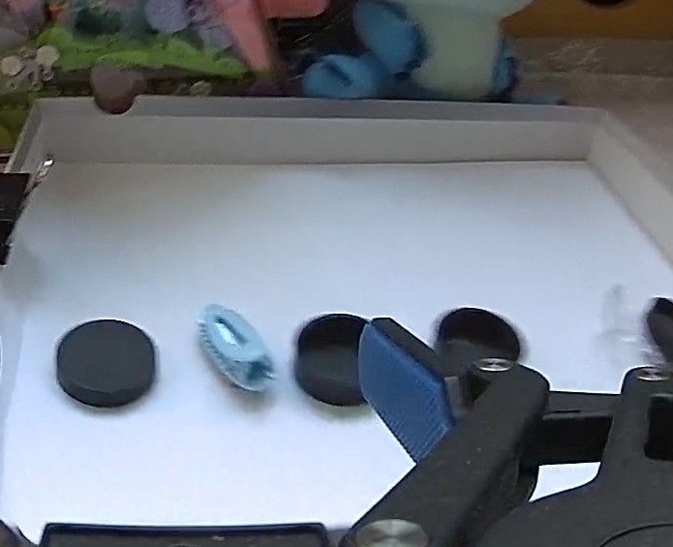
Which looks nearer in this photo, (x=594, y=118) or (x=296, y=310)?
(x=296, y=310)

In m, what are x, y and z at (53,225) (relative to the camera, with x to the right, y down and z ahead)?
(-0.116, -0.019, 0.283)

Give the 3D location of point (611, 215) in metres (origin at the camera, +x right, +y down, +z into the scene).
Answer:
(0.143, -0.025, 0.354)

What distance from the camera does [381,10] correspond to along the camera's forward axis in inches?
14.11

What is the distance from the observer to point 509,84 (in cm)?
38.0

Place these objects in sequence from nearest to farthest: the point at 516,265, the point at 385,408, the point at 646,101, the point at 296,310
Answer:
the point at 385,408 < the point at 296,310 < the point at 516,265 < the point at 646,101

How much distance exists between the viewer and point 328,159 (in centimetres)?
35.4

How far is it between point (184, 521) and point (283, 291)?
10.7 cm

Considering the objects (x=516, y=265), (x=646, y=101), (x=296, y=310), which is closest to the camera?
(x=296, y=310)

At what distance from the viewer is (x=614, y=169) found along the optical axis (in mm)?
369

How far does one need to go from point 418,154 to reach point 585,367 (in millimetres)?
149

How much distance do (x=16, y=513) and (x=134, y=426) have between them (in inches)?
1.82

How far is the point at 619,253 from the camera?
327 mm

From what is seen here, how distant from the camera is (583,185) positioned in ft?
1.220

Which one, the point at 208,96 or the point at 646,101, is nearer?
the point at 208,96

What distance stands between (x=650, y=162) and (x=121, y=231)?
0.860 ft

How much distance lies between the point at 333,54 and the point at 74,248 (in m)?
0.162

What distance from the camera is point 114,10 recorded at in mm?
313

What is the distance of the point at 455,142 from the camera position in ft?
1.204

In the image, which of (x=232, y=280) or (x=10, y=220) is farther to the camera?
(x=232, y=280)

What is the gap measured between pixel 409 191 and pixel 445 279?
0.215 ft

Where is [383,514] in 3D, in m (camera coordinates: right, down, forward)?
(0.006, 0.024, 0.070)

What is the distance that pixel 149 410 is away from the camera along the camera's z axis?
0.219m
